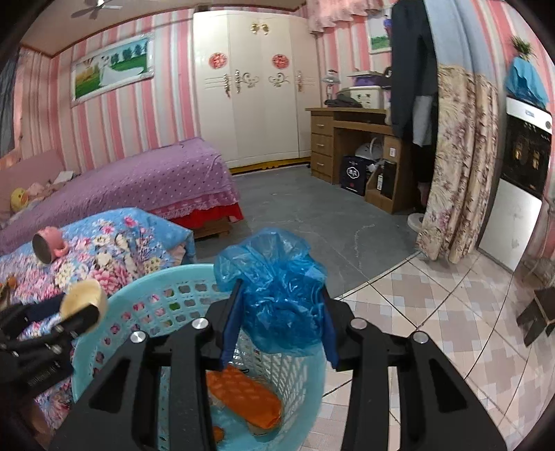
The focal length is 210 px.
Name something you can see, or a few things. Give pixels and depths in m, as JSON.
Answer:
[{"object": "crumpled blue plastic bag", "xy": [274, 288], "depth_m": 0.101}]

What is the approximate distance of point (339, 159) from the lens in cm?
188.4

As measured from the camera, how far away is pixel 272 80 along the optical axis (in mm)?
2120

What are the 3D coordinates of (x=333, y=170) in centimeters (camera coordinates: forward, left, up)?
(192.1, -52.2, 54.3)

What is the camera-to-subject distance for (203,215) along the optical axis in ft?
3.561

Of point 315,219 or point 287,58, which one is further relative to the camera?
point 287,58

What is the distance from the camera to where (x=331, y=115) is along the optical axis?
5.543ft

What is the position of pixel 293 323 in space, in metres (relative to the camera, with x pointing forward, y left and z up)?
(0.094, -0.007, -0.045)

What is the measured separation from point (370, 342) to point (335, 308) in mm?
27

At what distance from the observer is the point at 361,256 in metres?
1.033

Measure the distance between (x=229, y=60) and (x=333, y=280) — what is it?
2.431 m

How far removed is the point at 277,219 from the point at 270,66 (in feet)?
6.409

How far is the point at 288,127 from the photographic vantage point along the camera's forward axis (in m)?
2.463

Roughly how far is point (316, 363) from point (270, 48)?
9.441 ft

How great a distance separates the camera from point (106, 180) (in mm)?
932

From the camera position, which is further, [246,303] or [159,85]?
[159,85]

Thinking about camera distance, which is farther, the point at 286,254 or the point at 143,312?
the point at 143,312

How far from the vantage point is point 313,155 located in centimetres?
216.2
